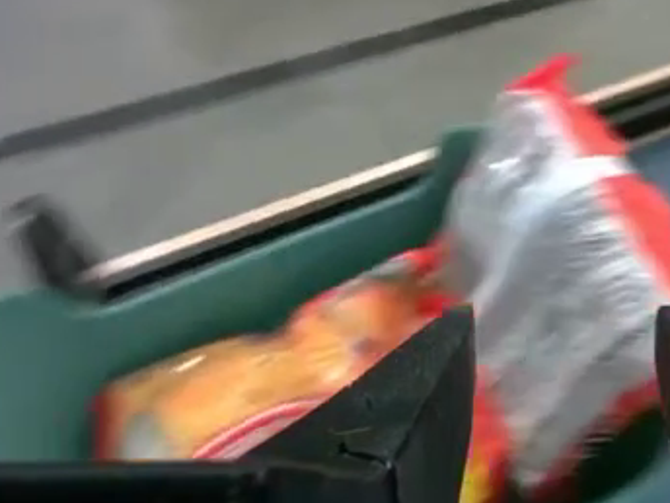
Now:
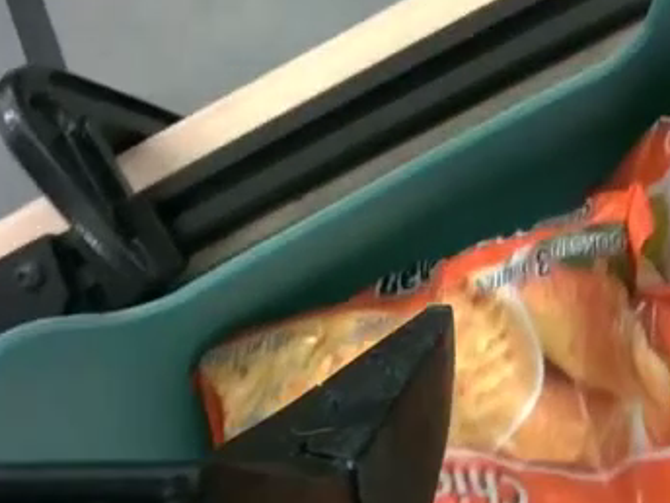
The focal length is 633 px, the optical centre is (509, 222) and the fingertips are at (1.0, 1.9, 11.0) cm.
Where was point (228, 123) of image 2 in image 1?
[158, 251]
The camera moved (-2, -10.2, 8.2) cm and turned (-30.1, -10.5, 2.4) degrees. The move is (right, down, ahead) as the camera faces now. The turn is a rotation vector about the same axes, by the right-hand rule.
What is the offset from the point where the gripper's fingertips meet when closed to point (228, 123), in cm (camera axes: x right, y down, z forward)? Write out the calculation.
Same point in image 1: (158, 251)
Lens distortion: small
Corrected for the turn = (158, 251) rotated by (30.1, 10.5, -2.4) degrees = (264, -81)
Shift in y = -81 − 123 = -204 px
Pixels from centre = -81 − 222 = -303 px
Depth = (focal length × move down − pixels from centre × move ahead) ÷ shift = (633 × (-10.2) − (-303) × 8.2) ÷ (-204) = (-6456.6 − (-2484.6)) ÷ (-204) = -3972 ÷ (-204) = 19.5 cm
Right of the camera = (x − centre x) × depth ÷ focal length = (228 − 509) × 19.5 ÷ 633 = -8.7 cm
Down from the camera = (y − centre y) × depth ÷ focal length = (123 − 222) × 19.5 ÷ 633 = -3.0 cm
From the fingertips = (right, down, depth) − fingertips = (-8.7, -3.0, 19.5) − (1.0, 1.9, 11.0) = (-9.7, -4.9, 8.5) cm
Between the fingers? no
